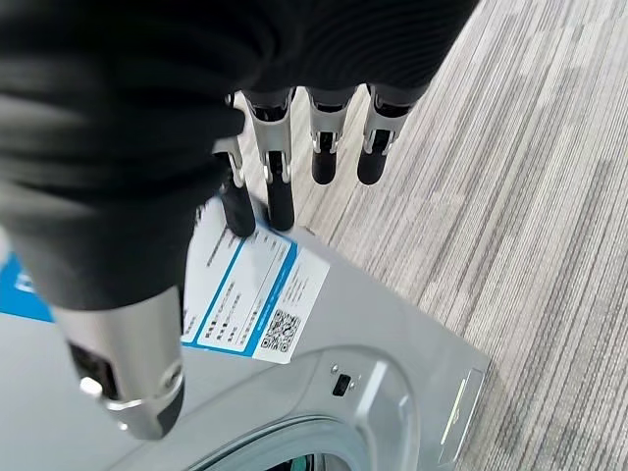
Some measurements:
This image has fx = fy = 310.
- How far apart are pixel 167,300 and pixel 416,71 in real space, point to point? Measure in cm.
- 8.1 cm
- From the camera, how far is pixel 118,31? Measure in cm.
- 3.9 cm
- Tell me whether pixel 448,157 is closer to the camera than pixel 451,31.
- no
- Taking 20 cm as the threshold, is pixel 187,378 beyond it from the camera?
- no
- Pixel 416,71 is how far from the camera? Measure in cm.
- 7.9 cm
